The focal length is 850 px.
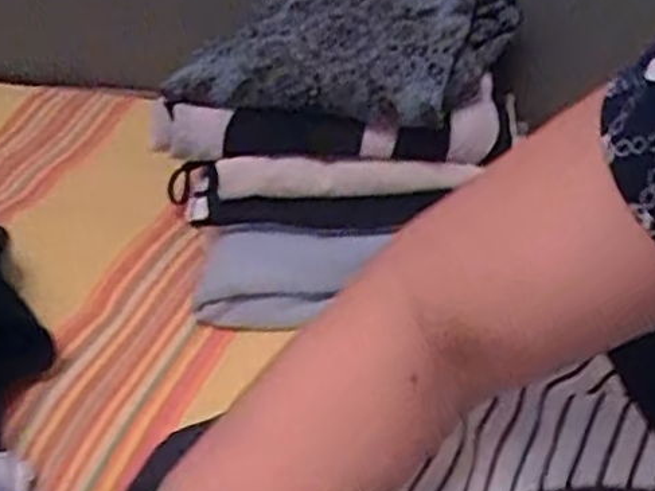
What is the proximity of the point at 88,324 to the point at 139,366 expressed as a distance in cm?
5.8

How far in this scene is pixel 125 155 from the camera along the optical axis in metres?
0.819

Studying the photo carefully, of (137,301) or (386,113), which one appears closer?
(386,113)

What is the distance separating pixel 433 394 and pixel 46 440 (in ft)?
1.091

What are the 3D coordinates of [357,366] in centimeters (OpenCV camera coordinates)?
(1.1, 4.5, 31.2)

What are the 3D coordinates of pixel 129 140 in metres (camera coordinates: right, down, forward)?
(-0.191, -0.101, 0.823)

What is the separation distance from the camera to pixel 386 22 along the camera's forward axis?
0.617 meters

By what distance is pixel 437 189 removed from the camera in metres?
0.610

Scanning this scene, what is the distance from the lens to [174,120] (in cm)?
62.7

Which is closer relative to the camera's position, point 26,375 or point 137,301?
point 26,375

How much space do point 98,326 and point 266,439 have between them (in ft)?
1.148

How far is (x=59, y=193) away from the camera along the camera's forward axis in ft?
2.598

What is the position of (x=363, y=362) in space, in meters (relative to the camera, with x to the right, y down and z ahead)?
(0.013, 0.043, 0.312)

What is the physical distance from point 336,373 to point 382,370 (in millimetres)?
17

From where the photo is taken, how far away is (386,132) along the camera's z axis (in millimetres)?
581

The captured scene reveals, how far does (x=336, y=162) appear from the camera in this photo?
1.965 feet

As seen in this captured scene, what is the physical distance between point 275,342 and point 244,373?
1.30 inches

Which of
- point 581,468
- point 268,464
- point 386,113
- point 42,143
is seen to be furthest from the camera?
point 42,143

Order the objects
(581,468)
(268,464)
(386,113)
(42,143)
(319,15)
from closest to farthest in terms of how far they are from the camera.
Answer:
(268,464) < (581,468) < (386,113) < (319,15) < (42,143)

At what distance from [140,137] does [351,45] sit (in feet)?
0.999

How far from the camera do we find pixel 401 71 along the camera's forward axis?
58.2cm

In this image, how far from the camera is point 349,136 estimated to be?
591 millimetres
